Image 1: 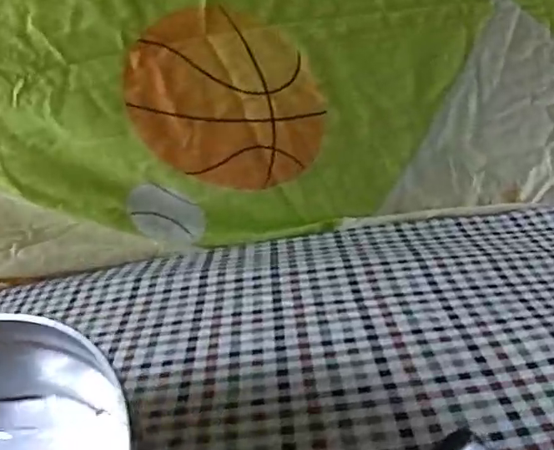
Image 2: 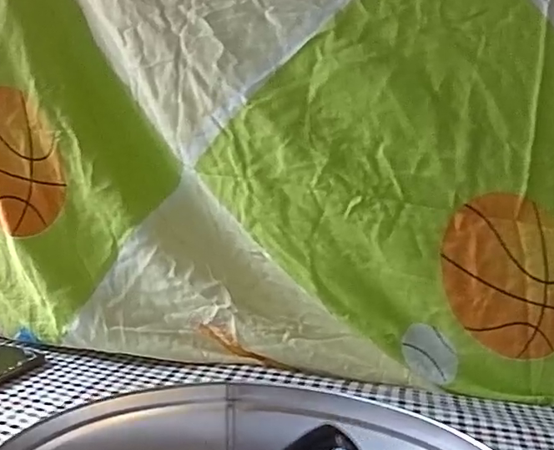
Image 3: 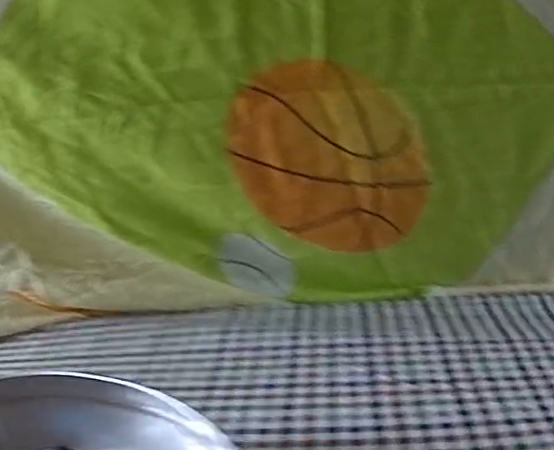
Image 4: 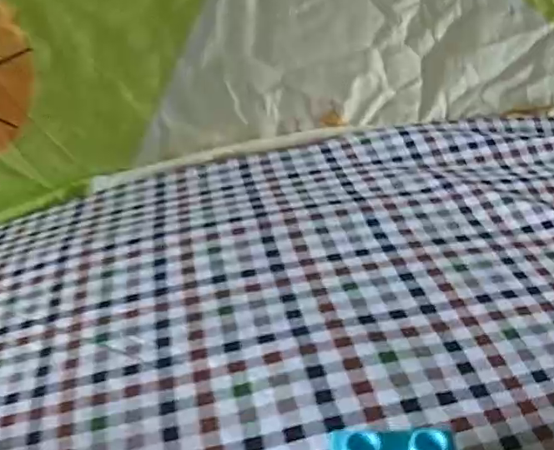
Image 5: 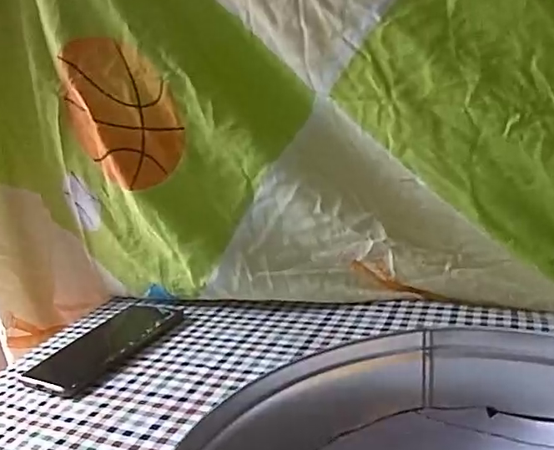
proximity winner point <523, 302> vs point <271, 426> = Point <271, 426>.
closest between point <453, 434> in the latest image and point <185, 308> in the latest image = Point <453, 434> in the latest image.
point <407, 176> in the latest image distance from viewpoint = 44.1 cm.
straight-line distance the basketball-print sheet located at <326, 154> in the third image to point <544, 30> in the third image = 21.0 cm.
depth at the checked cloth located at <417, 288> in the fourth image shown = 22.2 cm.
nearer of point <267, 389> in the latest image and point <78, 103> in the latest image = Point <267, 389> in the latest image.
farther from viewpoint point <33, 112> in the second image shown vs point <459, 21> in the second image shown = Point <33, 112> in the second image shown.
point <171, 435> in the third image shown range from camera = 22.3 cm.
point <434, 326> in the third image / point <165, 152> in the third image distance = 25.5 cm.
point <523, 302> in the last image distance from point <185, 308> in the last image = 34.0 cm.
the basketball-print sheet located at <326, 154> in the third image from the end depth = 39.2 cm.
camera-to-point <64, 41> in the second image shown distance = 49.6 cm.
